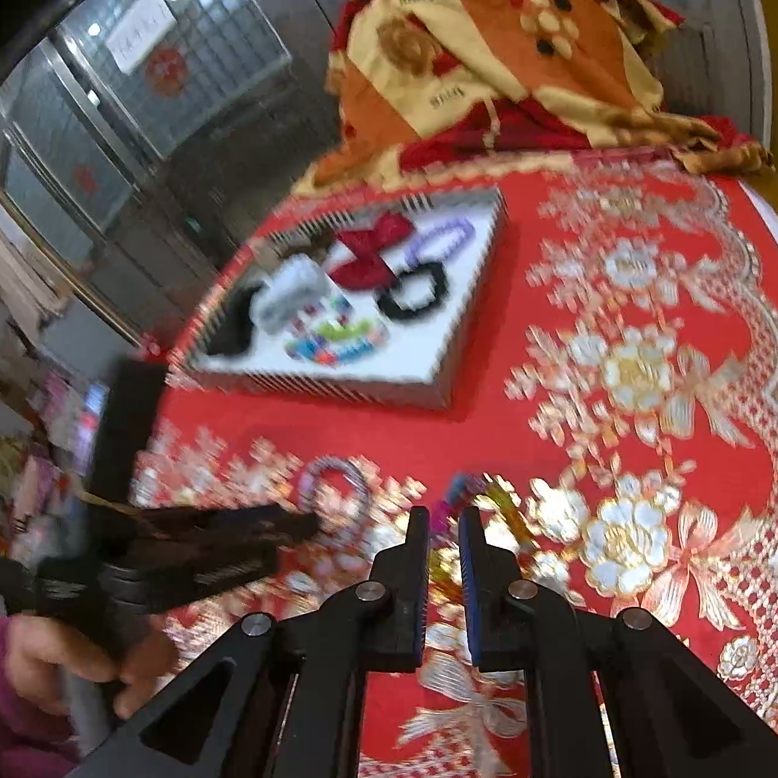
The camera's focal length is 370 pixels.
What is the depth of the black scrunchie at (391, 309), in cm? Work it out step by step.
Real size ~ 6.1 cm
Opposite edges: (379, 309), (446, 278)
Size in the image = sqrt((446 - 379)**2 + (309 - 278)**2) = 74 px
Depth = focal length * real size / size in the image = 370 * 6.1 / 74 = 30.5 cm
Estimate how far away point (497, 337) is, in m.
0.26
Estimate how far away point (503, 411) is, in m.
0.23
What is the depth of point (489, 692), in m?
0.16
